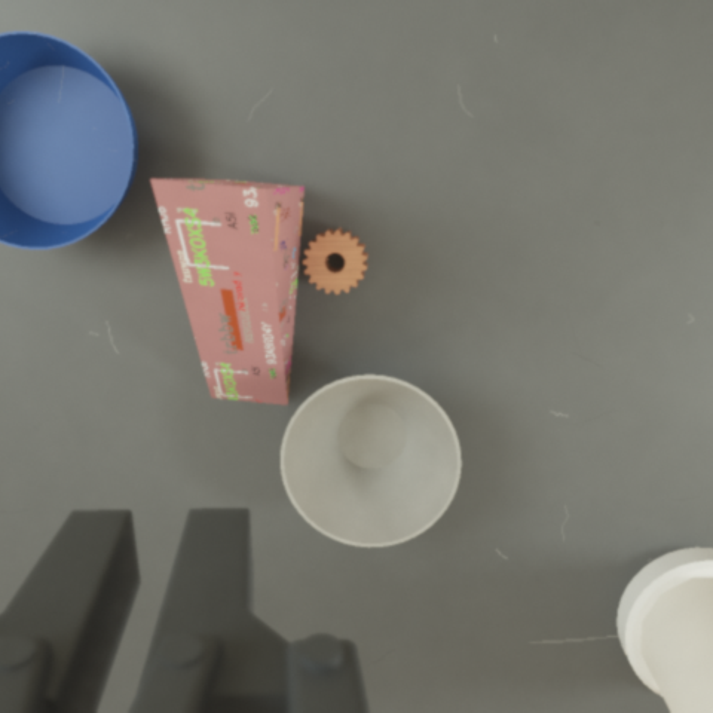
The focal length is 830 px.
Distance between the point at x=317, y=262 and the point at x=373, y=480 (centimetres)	12.8 centimetres
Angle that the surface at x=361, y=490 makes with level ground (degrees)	60 deg
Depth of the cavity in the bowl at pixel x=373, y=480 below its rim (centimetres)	4.6 centimetres
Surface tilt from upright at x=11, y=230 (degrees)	13 deg
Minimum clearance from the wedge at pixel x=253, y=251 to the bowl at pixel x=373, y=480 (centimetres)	2.2 centimetres
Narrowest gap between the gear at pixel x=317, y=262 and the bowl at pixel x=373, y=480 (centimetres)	4.6 centimetres
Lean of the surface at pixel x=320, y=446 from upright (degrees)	30 deg
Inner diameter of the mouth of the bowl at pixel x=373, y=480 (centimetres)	8.9 centimetres
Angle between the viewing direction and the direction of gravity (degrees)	12 deg
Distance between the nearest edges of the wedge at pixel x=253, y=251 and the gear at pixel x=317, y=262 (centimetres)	0.5 centimetres
